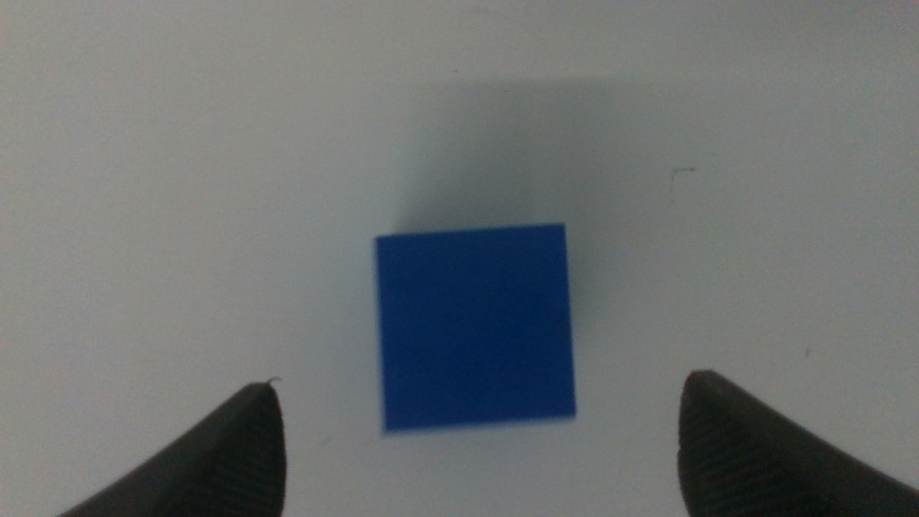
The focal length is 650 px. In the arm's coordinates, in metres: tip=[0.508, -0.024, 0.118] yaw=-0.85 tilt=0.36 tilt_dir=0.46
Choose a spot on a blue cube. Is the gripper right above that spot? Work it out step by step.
Blue cube: pixel (474, 329)
Where the gripper would land: (457, 375)
Gap right in the image ≈ 0.004 m
Gap up in the image ≈ 0.012 m
Image right, in the arm's axes = (cos(yaw), sin(yaw)) = (cos(-0.85), sin(-0.85)) = (0.660, -0.751)
Image up, in the arm's axes = (-sin(yaw), cos(yaw)) = (0.751, 0.660)
Move = gap right × image right + gap up × image up = 0.004 × (0.660, -0.751) + 0.012 × (0.751, 0.660) = (0.012, 0.005) m
Target = tip + move = (0.508, -0.024) + (0.012, 0.005) = (0.520, -0.019) m
Length of the move = √(0.012² + 0.005²) = 0.013 m
Lined up (within 0.02 m)? 0.013 < 0.02, so yes
